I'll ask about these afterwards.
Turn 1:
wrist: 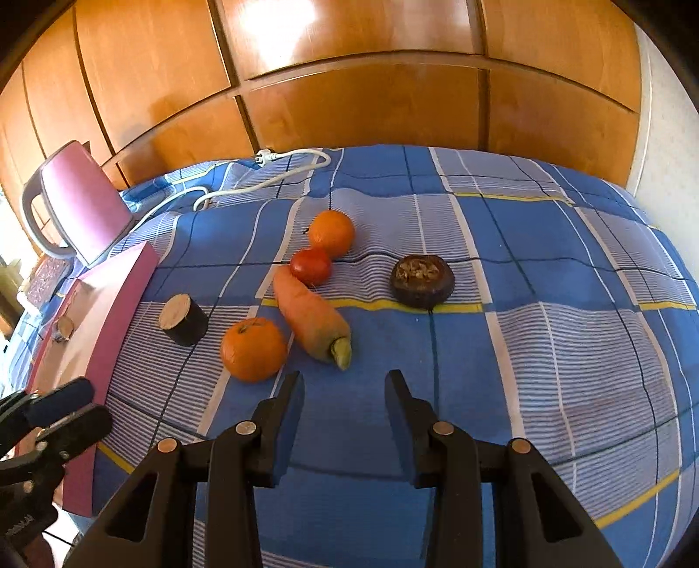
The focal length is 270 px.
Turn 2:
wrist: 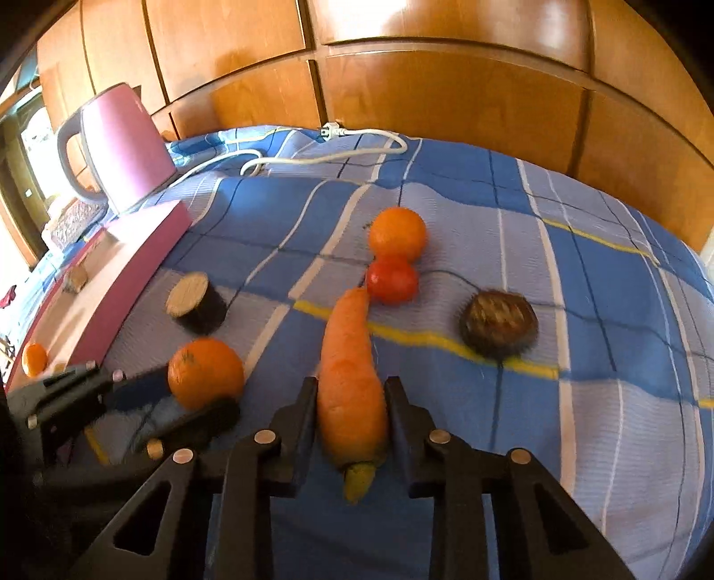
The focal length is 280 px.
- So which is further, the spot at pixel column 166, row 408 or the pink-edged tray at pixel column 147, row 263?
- The pink-edged tray at pixel column 147, row 263
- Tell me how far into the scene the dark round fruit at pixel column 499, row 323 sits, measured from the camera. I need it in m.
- 0.120m
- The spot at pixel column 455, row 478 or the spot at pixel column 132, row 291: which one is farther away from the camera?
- The spot at pixel column 132, row 291
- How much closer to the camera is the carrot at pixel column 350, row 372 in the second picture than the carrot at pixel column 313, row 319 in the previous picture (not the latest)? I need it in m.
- 0.042m
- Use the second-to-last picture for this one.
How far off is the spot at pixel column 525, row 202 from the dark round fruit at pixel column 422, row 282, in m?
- 0.195m
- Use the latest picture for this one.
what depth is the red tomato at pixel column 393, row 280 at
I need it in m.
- 0.146m
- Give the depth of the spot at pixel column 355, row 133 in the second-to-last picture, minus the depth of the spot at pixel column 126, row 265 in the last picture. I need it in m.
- 0.204m
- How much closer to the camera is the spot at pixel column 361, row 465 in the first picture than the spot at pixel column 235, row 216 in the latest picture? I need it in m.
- 0.129m
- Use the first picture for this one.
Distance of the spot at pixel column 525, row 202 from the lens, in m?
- 0.233m
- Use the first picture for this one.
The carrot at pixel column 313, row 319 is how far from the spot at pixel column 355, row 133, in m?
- 0.363m
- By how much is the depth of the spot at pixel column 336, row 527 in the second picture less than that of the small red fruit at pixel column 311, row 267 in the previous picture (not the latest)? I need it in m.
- 0.109m
